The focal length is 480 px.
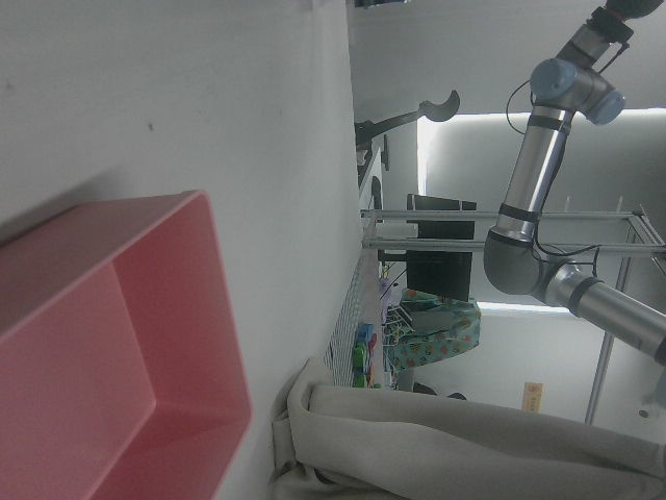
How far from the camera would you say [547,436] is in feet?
2.617

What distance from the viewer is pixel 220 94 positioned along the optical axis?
599mm

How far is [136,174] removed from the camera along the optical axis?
0.445m

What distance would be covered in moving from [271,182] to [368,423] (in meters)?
0.420

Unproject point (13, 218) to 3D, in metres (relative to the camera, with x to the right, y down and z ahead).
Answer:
(-0.215, -0.020, 0.320)

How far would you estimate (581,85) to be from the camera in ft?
2.997

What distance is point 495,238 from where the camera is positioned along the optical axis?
3.294 feet

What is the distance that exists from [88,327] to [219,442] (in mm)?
155

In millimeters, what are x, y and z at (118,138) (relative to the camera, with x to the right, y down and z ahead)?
(-190, -96, 420)

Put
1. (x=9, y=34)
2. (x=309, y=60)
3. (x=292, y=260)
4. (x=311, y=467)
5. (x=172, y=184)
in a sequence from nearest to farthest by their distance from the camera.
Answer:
(x=9, y=34)
(x=172, y=184)
(x=311, y=467)
(x=292, y=260)
(x=309, y=60)

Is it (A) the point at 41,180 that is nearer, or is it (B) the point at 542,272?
(A) the point at 41,180

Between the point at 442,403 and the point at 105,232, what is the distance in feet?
2.287

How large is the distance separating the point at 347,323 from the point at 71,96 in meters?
1.104

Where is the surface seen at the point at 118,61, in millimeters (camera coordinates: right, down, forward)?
(-188, -161, 416)

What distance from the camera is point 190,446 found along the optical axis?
1.431 ft

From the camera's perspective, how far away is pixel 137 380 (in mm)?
452

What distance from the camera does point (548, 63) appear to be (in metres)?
0.908

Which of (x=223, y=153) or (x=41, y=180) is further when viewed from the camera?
(x=223, y=153)

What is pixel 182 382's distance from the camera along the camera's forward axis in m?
0.461

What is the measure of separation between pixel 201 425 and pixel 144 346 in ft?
0.306

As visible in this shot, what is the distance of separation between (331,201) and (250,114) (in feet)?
1.661

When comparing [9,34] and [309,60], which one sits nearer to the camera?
[9,34]

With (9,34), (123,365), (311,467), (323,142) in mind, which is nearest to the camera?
(9,34)
